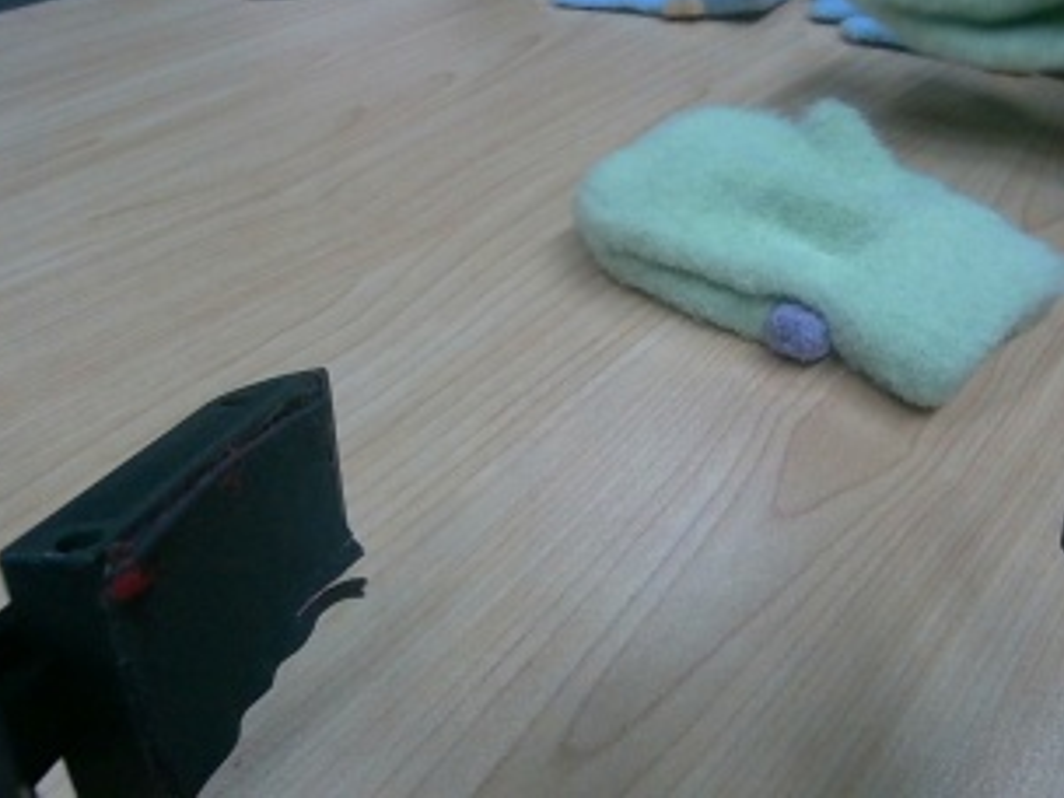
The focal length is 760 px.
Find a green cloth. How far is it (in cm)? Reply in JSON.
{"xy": [754, 211], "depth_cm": 18.6}
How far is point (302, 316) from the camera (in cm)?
19.8
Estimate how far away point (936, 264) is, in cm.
17.6
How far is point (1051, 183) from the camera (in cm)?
23.6
